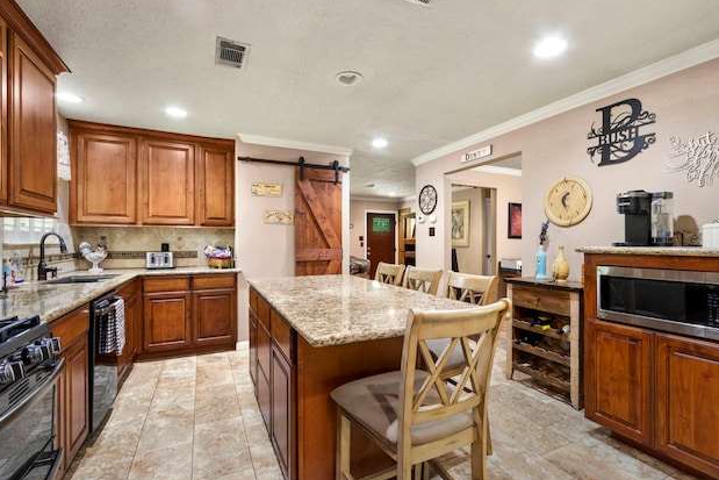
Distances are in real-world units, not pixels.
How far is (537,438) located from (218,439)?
1.97 meters

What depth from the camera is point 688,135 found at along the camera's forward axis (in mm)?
2188

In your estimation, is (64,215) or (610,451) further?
(64,215)

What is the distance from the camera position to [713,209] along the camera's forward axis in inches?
81.6

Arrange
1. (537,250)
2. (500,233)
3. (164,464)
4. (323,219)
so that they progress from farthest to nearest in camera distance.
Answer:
1. (500,233)
2. (323,219)
3. (537,250)
4. (164,464)

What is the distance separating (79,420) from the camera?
190cm

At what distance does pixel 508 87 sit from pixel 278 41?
5.77 ft

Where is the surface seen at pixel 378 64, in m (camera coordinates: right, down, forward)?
(0.13, -1.20, 2.31)

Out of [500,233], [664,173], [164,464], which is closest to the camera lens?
[164,464]

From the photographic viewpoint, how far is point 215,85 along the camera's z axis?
2647mm

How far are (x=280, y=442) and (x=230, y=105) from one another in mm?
2668

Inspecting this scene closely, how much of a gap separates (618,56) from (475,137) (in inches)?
66.1

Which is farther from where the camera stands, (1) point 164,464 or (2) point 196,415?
(2) point 196,415

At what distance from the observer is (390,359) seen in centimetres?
159

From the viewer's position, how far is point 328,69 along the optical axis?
238cm

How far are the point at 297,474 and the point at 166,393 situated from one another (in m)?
1.88

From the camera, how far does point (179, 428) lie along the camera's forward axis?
224cm

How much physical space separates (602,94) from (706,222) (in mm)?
1191

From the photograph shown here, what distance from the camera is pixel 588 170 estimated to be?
276 cm

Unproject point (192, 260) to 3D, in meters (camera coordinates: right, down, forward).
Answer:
(-2.06, 0.26, 4.22)

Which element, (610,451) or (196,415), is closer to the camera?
(610,451)

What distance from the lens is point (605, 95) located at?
262 centimetres

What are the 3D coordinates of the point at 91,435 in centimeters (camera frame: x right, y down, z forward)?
(-167, 121, 213)
